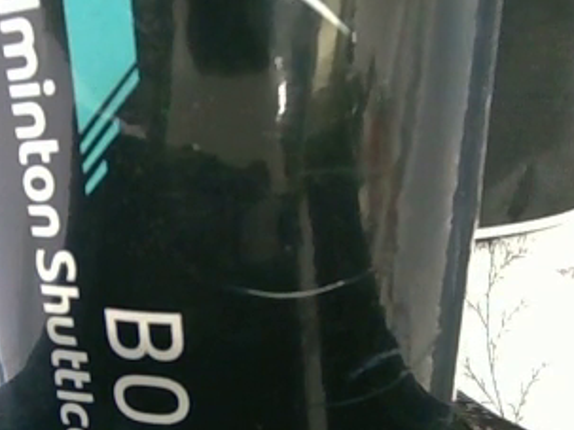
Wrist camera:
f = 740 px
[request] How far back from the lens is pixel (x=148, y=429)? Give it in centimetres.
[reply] about 7.1 cm
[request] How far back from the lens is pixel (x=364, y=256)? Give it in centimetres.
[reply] about 6.9 cm
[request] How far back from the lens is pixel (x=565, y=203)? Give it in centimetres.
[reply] about 26.4 cm
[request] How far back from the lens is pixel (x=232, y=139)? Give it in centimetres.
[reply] about 6.2 cm
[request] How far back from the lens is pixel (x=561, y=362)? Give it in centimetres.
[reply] about 27.7 cm
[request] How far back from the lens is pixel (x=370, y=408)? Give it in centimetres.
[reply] about 7.5 cm
